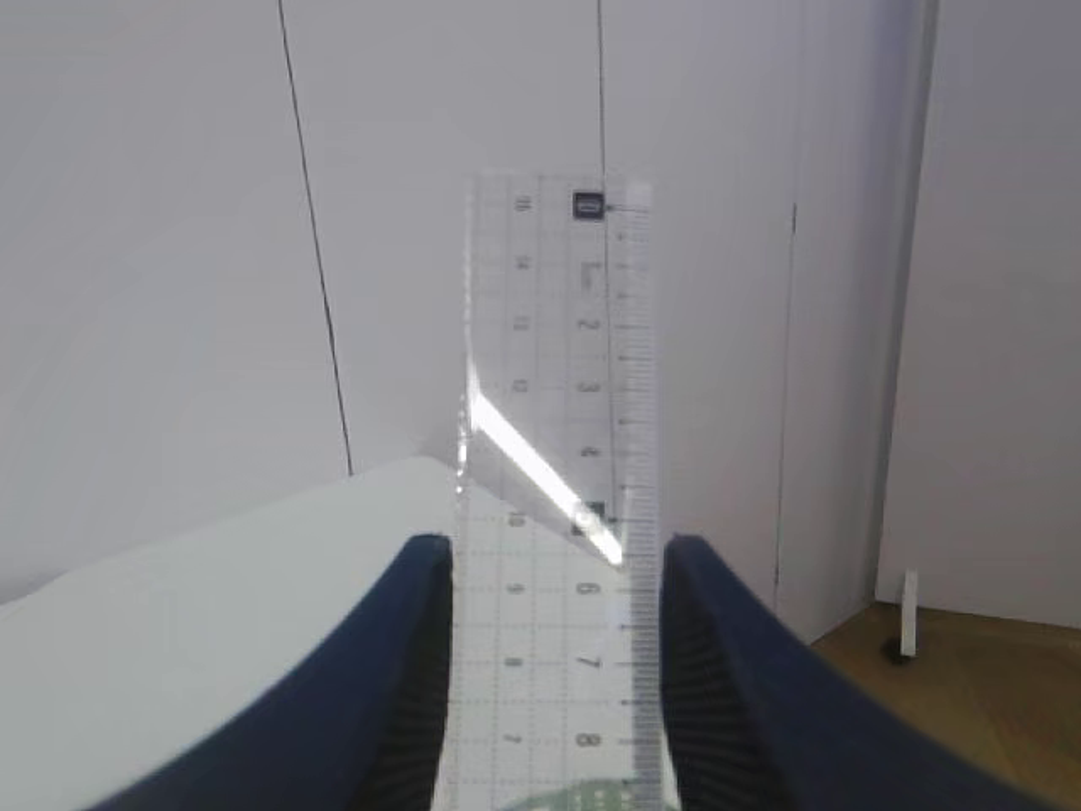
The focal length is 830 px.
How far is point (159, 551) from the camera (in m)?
0.851
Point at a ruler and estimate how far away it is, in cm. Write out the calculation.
Location: (553, 725)
Edge pixels: (458, 492), (657, 492)
Size in the image = 657 - 458 = 199 px
Physical size: about 3.0 cm
Distance = focal length * physical size / size in the image = 830 * 3.0 / 199 = 12.5 cm
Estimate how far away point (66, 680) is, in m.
0.669
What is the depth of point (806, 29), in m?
1.273
